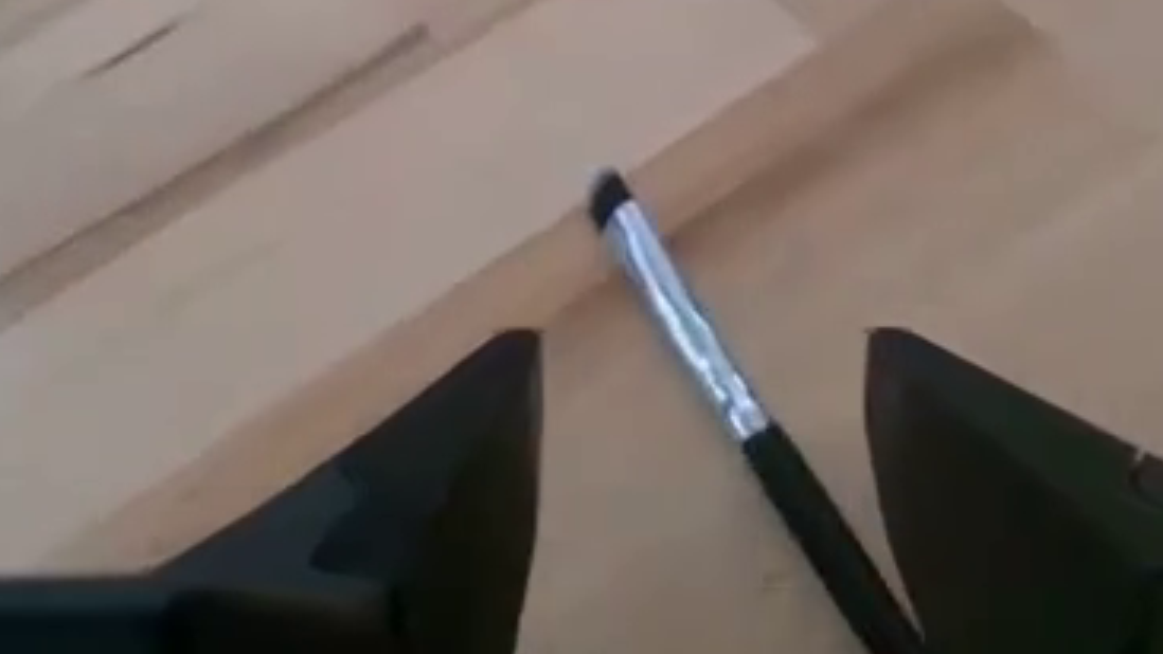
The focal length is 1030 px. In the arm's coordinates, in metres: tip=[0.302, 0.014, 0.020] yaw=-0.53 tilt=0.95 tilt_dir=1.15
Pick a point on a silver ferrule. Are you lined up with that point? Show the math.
Silver ferrule: at (675, 309)
Spot straight below the gripper: (728, 476)
Error right in the image ≈ -0.006 m
Error up in the image ≈ 0.024 m
Image right, in the arm's axes = (cos(yaw), sin(yaw)) = (cos(-0.53), sin(-0.53)) = (0.863, -0.506)
Image up, in the arm's axes = (-sin(yaw), cos(yaw)) = (0.506, 0.863)
Move = error right × image right + error up × image up = -0.006 × (0.863, -0.506) + 0.024 × (0.506, 0.863) = (0.007, 0.024) m
Target = tip + move = (0.302, 0.014) + (0.007, 0.024) = (0.309, 0.038) m
Distance to move = √(0.007² + 0.024²) = 0.025 m
Lined up (within 0.02 m)? 0.025 ≥ 0.02, so no
